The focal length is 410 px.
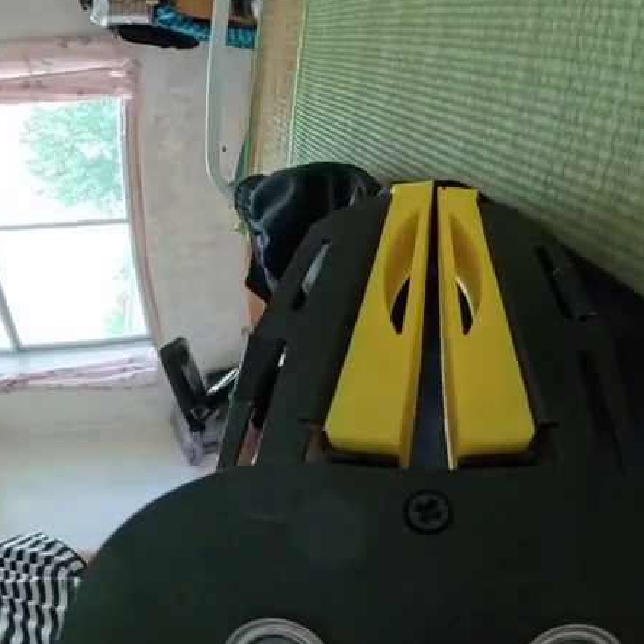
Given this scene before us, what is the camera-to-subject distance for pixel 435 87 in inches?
10.63

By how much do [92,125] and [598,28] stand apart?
11.880 feet

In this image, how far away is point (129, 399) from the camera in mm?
4257

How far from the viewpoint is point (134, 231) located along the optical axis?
3351 millimetres

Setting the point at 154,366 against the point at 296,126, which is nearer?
the point at 296,126

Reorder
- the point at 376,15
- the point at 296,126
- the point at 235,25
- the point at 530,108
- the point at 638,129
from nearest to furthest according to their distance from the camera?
the point at 638,129 → the point at 530,108 → the point at 376,15 → the point at 296,126 → the point at 235,25

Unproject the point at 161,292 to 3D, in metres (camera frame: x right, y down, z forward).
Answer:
(-1.454, -0.204, 3.698)

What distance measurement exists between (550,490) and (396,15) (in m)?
0.38

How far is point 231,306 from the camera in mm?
3934

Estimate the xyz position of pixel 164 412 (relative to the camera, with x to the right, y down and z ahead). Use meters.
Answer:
(-1.710, 1.024, 4.461)

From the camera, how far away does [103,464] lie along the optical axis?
3976 mm

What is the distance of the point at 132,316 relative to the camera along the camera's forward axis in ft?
12.94

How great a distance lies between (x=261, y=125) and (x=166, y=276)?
10.241 ft

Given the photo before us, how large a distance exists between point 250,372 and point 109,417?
4807 mm

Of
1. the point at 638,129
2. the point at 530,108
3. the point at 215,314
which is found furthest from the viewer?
the point at 215,314

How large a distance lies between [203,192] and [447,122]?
10.884 feet

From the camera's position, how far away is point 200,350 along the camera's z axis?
4081 mm

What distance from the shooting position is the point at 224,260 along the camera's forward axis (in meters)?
3.66

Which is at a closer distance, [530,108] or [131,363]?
[530,108]

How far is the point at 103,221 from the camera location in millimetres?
3370

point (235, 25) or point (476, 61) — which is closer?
point (476, 61)

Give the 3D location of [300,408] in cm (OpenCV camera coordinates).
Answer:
(-0.4, 1.5, 7.3)

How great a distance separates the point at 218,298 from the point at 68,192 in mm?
1612
